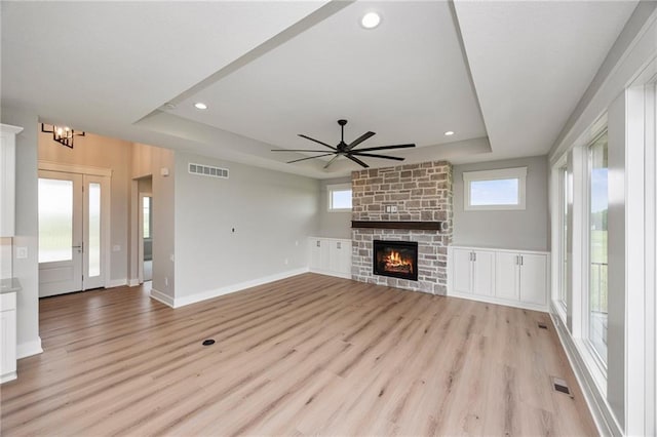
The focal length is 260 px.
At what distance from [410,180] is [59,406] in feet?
18.9

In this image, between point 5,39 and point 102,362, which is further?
point 102,362

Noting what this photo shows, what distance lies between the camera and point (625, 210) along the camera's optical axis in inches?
62.3

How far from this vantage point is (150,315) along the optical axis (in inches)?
161

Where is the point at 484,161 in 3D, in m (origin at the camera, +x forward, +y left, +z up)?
(5.22, -3.09, 1.13)

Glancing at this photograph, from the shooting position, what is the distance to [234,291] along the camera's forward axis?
533 cm

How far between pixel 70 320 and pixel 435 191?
21.2 ft

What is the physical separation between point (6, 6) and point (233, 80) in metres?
1.47

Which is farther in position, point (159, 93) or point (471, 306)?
point (471, 306)

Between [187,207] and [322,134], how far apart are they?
2720mm

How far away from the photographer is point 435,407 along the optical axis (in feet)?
6.98

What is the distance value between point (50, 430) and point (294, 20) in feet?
10.6

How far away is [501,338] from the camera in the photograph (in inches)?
133

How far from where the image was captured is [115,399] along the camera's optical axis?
2191 millimetres

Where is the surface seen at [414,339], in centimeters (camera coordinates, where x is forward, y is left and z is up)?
(334, -109, -154)

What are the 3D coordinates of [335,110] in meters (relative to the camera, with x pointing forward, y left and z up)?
(3.33, -0.08, 1.37)

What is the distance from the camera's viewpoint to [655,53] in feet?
4.28

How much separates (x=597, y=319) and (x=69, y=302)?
7.67 metres

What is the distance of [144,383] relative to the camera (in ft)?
7.92

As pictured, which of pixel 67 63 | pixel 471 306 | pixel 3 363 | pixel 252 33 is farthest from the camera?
pixel 471 306

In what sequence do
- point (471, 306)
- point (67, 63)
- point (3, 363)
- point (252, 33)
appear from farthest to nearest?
point (471, 306) → point (3, 363) → point (67, 63) → point (252, 33)

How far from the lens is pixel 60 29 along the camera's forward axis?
5.43 ft

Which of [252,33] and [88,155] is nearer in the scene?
[252,33]
